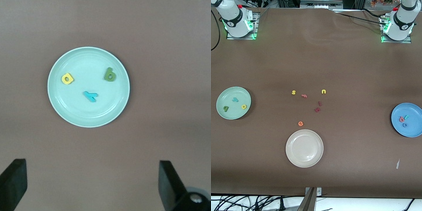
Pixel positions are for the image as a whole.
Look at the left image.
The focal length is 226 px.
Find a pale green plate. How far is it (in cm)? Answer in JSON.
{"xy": [90, 117], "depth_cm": 57.1}
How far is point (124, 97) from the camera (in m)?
0.548
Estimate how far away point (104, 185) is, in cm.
61.4
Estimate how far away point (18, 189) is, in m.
0.137
